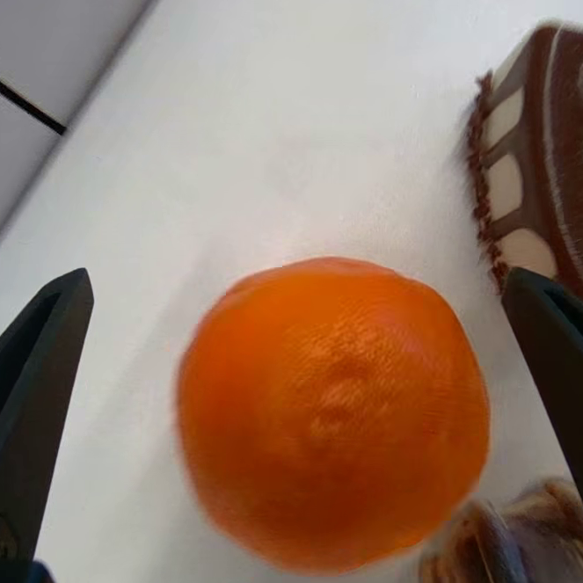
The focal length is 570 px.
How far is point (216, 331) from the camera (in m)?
0.12
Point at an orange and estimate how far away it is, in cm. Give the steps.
Location: (334, 402)
Endpoints: (282, 267), (379, 558)
Size in pixels = sqrt((379 - 282)^2 + (558 - 267)^2) = 307 px
Actual size ≈ 6.3 cm
Depth = focal length * actual size / size in pixels = 570 * 6.3 / 307 = 11.7 cm
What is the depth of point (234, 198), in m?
0.19
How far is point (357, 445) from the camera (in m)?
0.11
